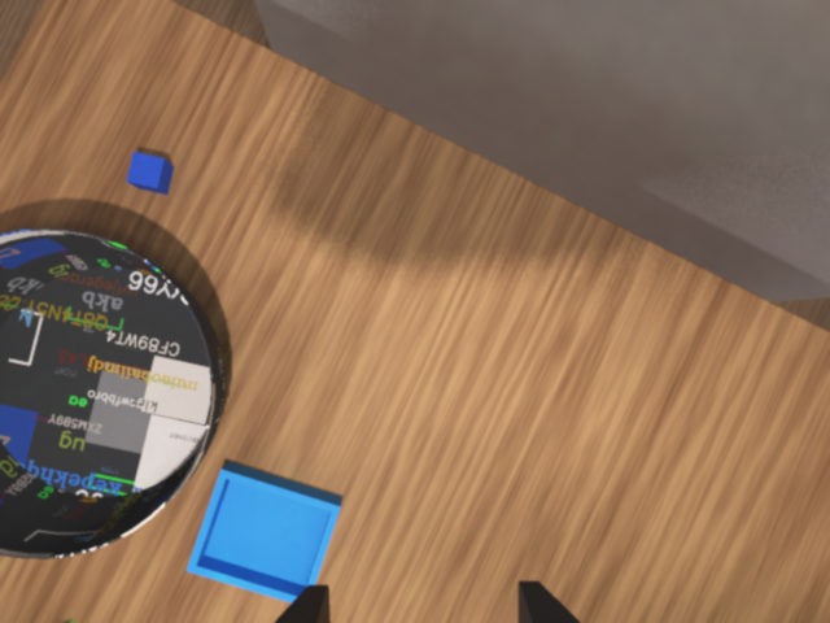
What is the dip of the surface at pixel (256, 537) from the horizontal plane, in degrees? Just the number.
0
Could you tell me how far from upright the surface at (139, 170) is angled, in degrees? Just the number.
90
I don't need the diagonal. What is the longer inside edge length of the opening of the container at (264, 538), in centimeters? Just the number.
8.0
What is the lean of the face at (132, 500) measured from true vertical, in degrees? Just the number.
16
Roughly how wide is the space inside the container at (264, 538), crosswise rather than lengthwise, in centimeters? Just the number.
6.5
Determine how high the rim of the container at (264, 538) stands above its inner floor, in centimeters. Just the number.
2.2
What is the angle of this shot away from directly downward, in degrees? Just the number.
4
